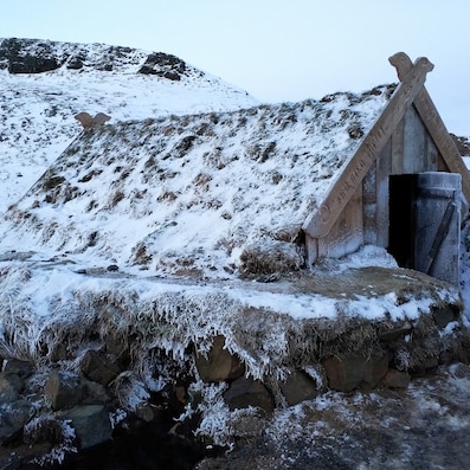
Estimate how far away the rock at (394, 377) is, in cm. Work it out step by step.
Endpoints: (382, 380), (411, 379)
Real size ~ 28.7 cm
Size in the image = sqrt((411 - 382)**2 + (380 - 379)**2) = 29 px
Focal length ~ 490 px
Distance = focal length * real size / size in the image = 490 * 28.7 / 29 = 484.9 cm
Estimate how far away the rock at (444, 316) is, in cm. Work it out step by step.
Endpoints: (433, 319), (457, 313)
Real size ~ 27.4 cm
Size in the image = sqrt((457 - 433)**2 + (319 - 313)**2) = 25 px
Distance = focal length * real size / size in the image = 490 * 27.4 / 25 = 537.0 cm
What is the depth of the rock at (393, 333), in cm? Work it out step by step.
Endpoints: (378, 338), (411, 324)
Real size ~ 36.1 cm
Size in the image = sqrt((411 - 378)**2 + (338 - 324)**2) = 36 px
Distance = focal length * real size / size in the image = 490 * 36.1 / 36 = 491.4 cm
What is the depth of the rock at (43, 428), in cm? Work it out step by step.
Endpoints: (23, 430), (63, 430)
Real size ~ 35.6 cm
Size in the image = 63 - 23 = 40 px
Distance = focal length * real size / size in the image = 490 * 35.6 / 40 = 436.1 cm
